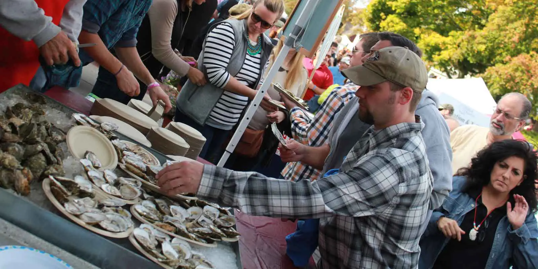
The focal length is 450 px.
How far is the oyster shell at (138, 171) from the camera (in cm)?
171.9
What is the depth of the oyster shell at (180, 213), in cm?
163.2
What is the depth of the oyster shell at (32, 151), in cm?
137.0
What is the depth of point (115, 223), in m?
1.31
